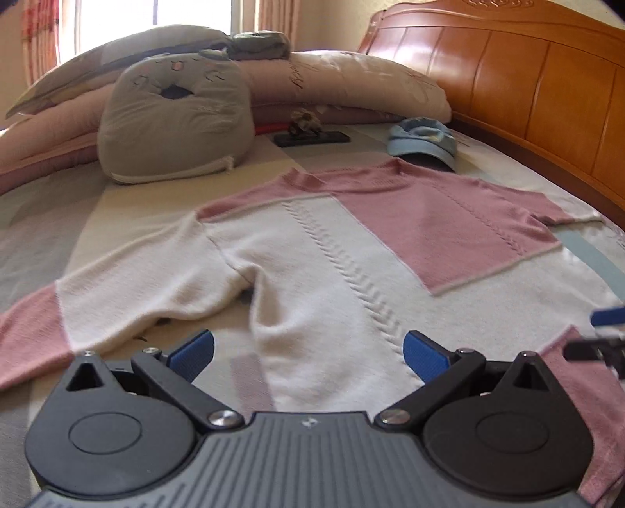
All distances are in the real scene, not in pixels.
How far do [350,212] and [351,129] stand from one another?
18.95 inches

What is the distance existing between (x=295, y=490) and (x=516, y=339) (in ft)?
0.784

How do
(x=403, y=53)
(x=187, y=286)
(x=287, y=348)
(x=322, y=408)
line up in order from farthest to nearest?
1. (x=403, y=53)
2. (x=187, y=286)
3. (x=287, y=348)
4. (x=322, y=408)

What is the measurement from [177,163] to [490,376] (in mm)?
484

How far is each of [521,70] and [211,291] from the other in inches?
42.76

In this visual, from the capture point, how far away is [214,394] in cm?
16.8

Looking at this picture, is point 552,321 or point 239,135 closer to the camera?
point 552,321

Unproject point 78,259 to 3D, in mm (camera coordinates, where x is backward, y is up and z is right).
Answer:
(-261, 5, -269)

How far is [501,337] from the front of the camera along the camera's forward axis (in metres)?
0.199

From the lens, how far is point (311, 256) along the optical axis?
10.97 inches

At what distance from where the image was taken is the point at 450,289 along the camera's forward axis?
0.796ft

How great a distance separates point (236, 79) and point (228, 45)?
0.708ft

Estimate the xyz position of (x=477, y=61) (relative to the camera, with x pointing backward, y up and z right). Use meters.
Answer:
(-0.749, 0.750, 0.624)

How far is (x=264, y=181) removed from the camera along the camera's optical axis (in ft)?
1.389

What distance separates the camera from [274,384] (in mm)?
172

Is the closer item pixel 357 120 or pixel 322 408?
pixel 322 408

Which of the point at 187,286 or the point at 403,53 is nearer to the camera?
the point at 187,286

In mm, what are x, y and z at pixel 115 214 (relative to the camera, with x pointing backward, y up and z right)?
(-340, 69, -272)

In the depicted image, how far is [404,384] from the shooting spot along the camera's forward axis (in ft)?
0.559

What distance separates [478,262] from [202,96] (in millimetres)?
528

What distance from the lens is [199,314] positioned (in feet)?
0.702

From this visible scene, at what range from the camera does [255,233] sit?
30.6 centimetres

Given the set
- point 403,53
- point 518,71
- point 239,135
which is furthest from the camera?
point 403,53
